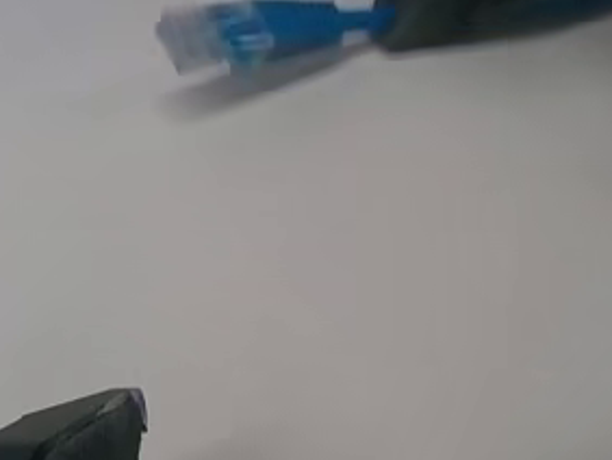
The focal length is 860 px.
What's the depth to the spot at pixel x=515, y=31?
From the lens, the spot at pixel x=515, y=31 is about 0.204 m away.
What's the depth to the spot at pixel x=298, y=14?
From the lens, the spot at pixel x=298, y=14 is about 0.191 m away.
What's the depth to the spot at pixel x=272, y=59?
From the lens, the spot at pixel x=272, y=59 is about 0.194 m away.
